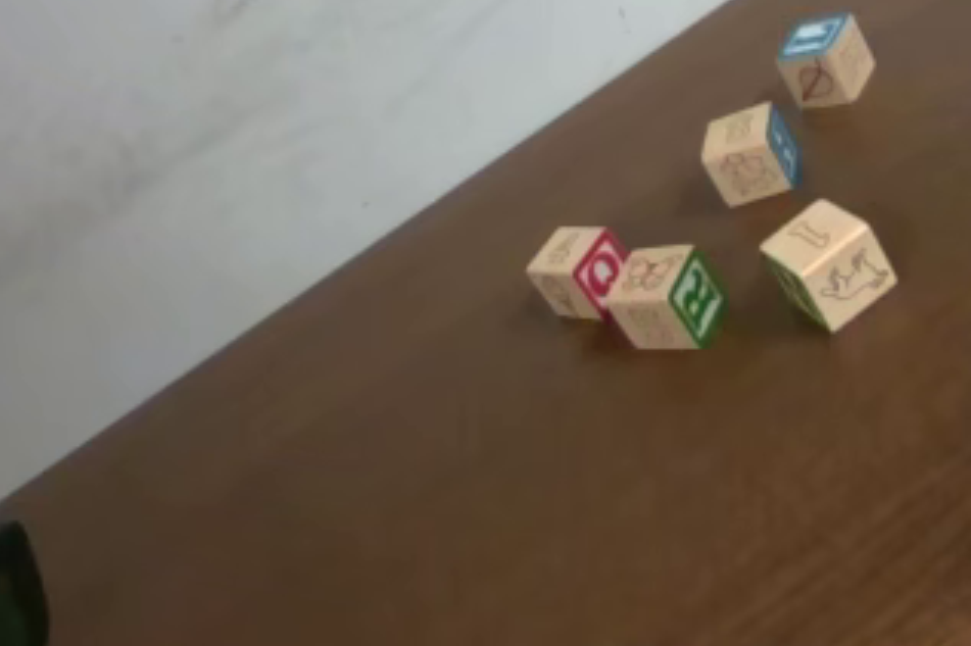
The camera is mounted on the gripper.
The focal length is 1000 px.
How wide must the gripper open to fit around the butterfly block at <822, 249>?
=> 3.6cm
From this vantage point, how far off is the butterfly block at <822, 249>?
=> 34.3cm
